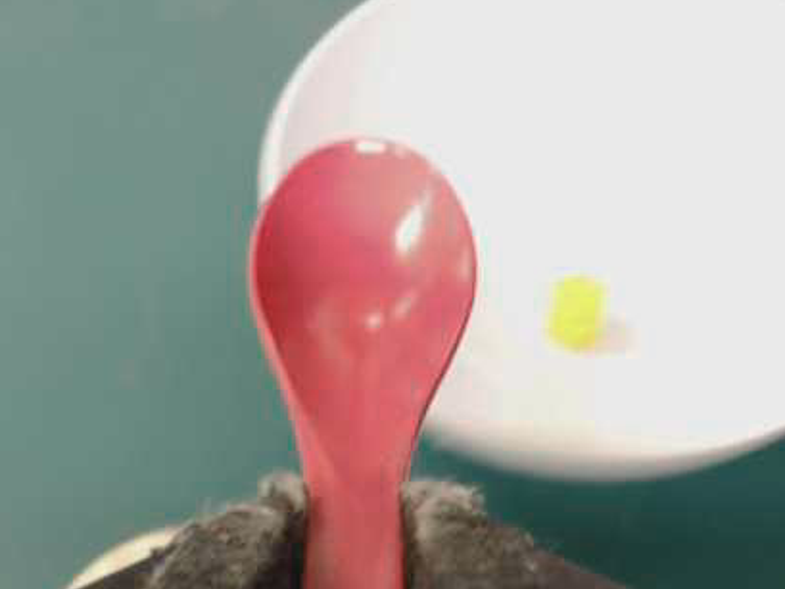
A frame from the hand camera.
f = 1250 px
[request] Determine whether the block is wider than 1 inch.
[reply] No.
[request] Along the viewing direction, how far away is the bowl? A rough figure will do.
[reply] Around 13 inches.
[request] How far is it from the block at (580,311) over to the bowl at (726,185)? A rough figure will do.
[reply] Around 2 inches.
